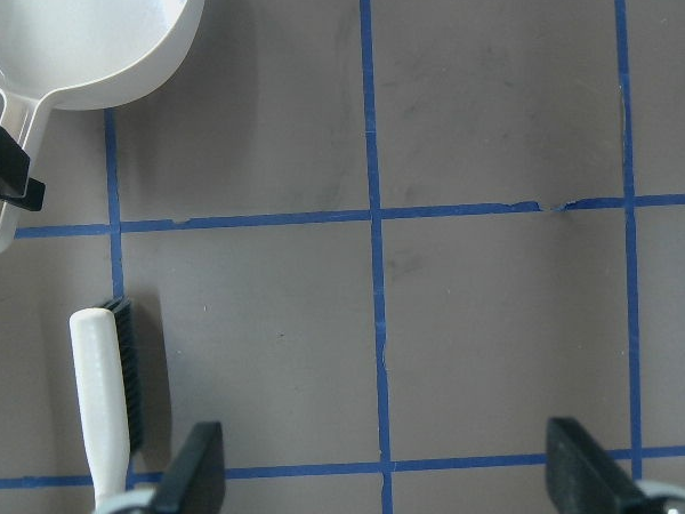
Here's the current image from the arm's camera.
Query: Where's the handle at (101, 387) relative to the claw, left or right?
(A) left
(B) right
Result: (A)
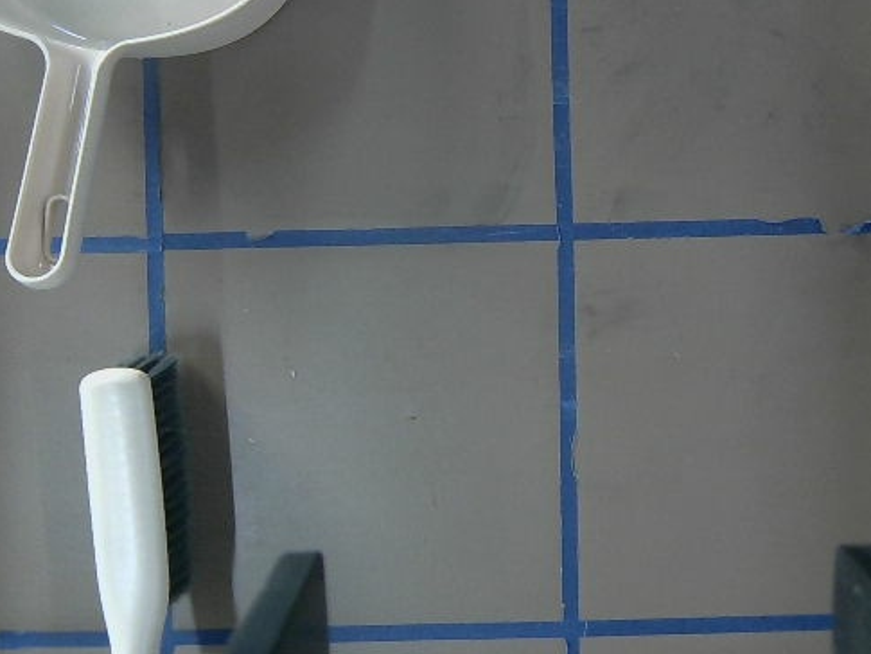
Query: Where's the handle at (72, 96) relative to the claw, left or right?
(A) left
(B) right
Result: (A)
